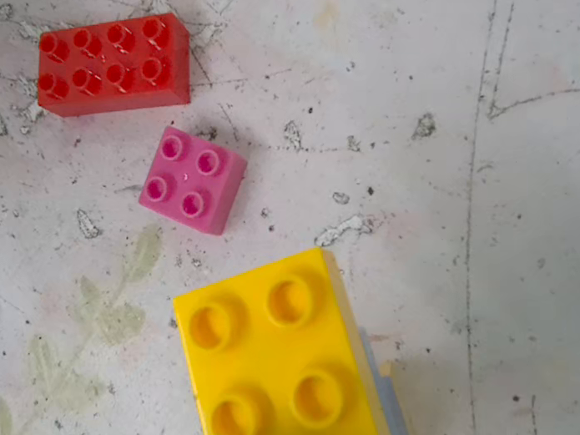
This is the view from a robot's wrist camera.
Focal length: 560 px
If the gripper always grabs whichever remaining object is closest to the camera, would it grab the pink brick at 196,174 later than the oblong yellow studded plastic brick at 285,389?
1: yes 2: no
1: yes
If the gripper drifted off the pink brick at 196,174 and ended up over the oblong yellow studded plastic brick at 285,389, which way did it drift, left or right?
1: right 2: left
1: right
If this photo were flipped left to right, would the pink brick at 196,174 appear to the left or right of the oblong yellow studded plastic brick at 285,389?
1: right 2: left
1: right
